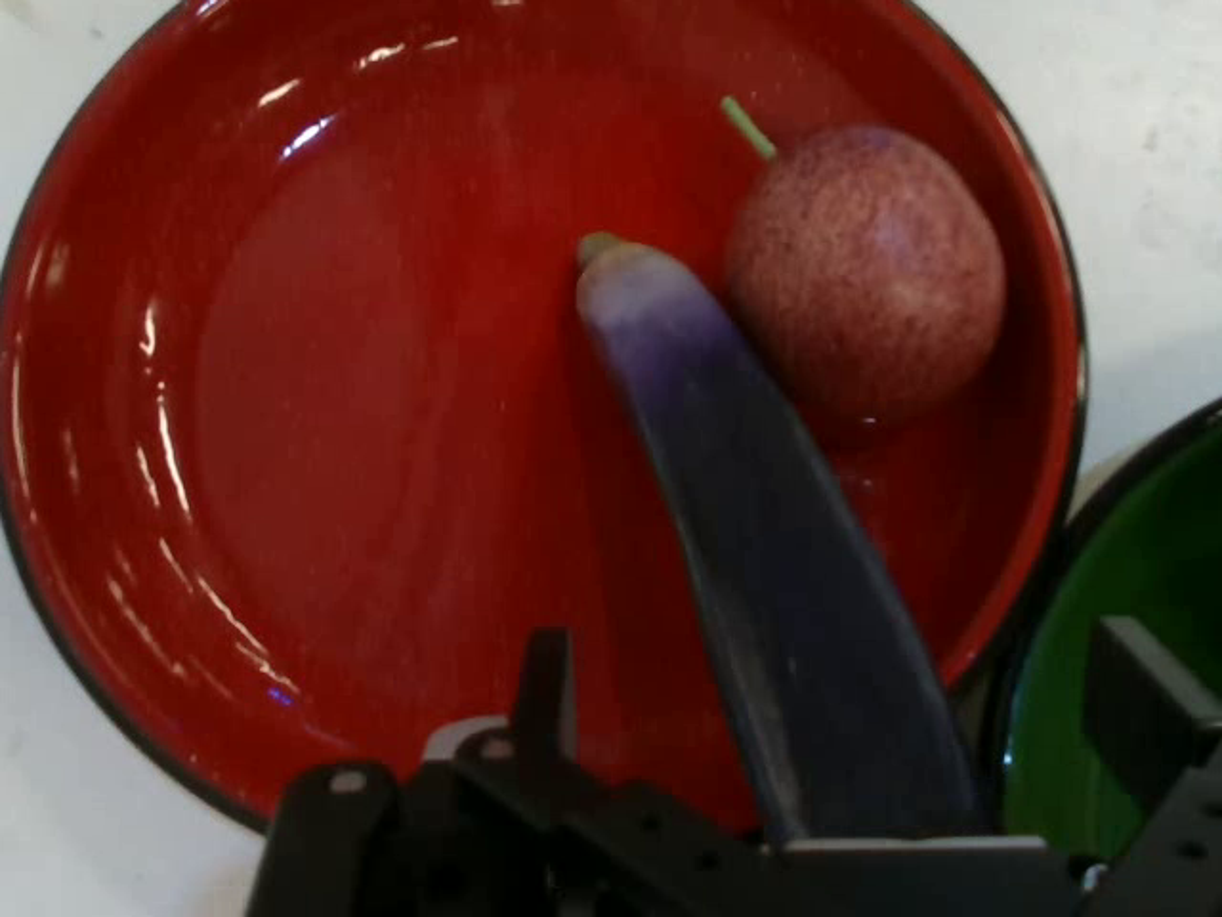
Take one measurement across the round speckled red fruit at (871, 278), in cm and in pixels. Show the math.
Real size ≈ 6.5 cm
Endpoints: (785, 151), (952, 398)
Apparent size = √((952 − 785)² + (398 − 151)²) = 298 px
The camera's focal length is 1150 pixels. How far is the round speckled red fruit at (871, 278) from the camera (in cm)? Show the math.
Distance from the camera = focal length × real size ÷ apparent size = 1150 × 6.5 ÷ 298 = 25.1 cm
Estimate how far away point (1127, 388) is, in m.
0.289
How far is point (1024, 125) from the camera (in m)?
0.313
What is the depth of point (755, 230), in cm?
25.3
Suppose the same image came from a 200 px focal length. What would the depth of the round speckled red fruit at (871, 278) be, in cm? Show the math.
Distance from the camera = focal length × real size ÷ apparent size = 200 × 6.5 ÷ 298 = 4.4 cm
